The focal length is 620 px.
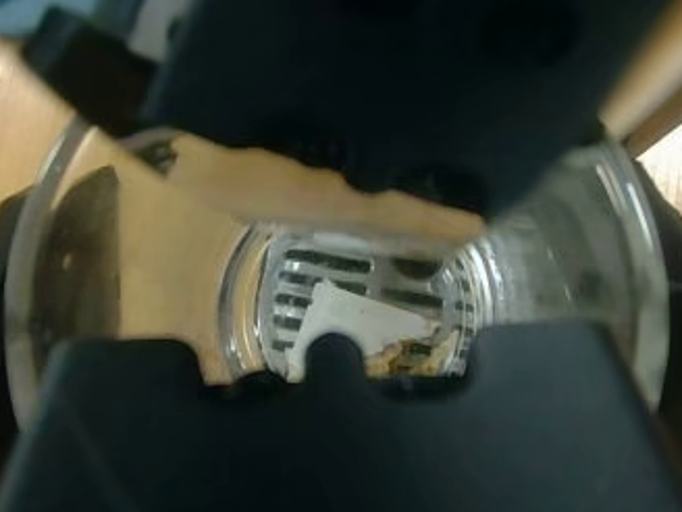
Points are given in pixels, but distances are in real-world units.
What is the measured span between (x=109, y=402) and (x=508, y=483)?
32mm

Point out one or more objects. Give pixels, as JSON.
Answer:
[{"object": "clear glass cup", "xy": [337, 271]}]

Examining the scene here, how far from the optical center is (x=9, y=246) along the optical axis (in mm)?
89

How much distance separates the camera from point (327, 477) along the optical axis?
0.155 ft

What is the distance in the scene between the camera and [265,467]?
0.048m

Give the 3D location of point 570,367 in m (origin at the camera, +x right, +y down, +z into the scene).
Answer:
(0.019, 0.009, 0.054)

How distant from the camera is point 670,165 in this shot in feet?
0.554

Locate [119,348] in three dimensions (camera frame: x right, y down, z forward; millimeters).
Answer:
(-20, 8, 56)

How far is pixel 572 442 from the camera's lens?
49 millimetres

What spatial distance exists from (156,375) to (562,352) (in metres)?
0.035

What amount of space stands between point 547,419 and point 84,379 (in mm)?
39

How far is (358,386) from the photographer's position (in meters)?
0.053

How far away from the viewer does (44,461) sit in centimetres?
4.9

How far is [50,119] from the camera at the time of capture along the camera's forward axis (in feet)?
0.654
